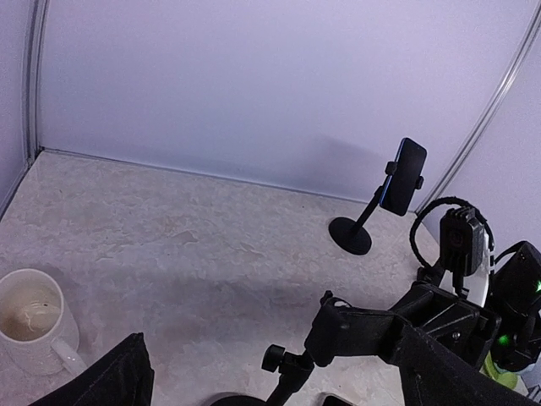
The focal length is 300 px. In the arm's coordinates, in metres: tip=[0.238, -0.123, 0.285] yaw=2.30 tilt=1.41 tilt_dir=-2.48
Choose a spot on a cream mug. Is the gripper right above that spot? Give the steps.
Cream mug: at (38, 327)
Where the gripper would land: below the picture
Error right in the picture ≈ -0.202 m
Error up in the picture ≈ 0.085 m
Picture right, in the arm's axes = (cos(yaw), sin(yaw)) = (cos(2.30), sin(2.30)) = (-0.666, 0.746)
Picture up, in the arm's axes = (-sin(yaw), cos(yaw)) = (-0.746, -0.666)
Move = error right × picture right + error up × picture up = -0.202 × (-0.666, 0.746) + 0.085 × (-0.746, -0.666) = (0.071, -0.207) m
Target = tip + move = (0.238, -0.123) + (0.071, -0.207) = (0.309, -0.330) m
Distance to move = √(0.071² + (-0.207)²) = 0.219 m
Lined up (within 0.02 m)? 0.219 ≥ 0.02, so no
